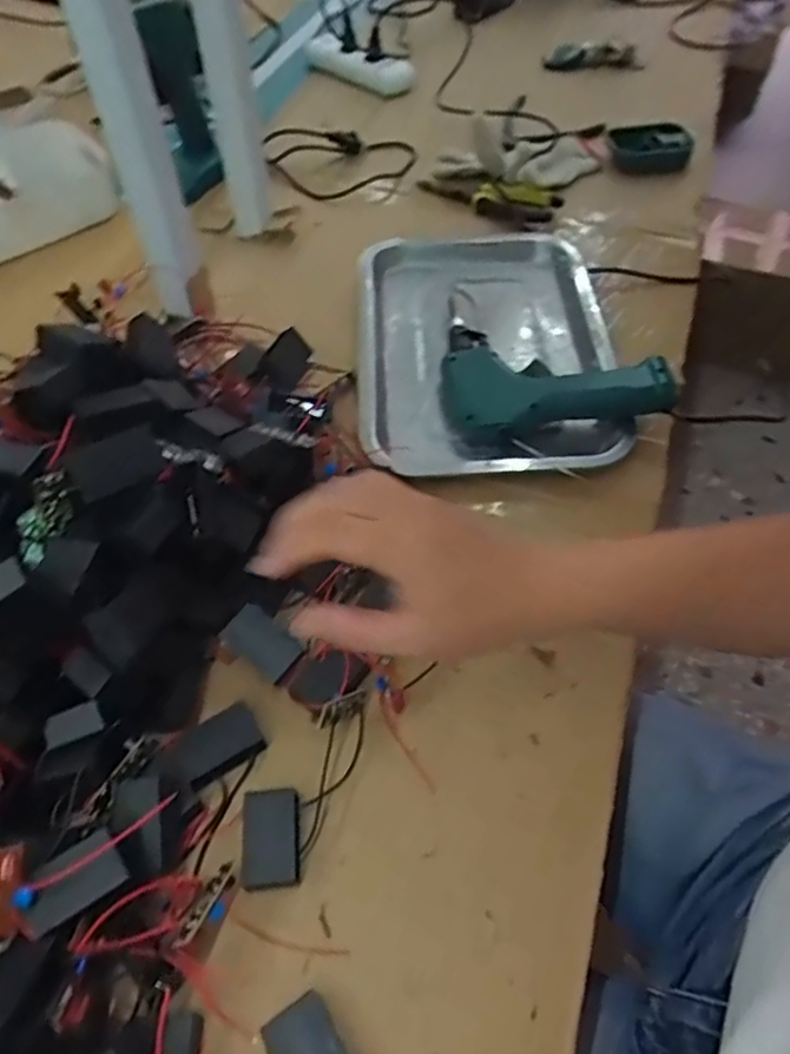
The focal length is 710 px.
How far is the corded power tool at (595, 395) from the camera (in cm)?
56.3
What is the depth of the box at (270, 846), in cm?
37.9
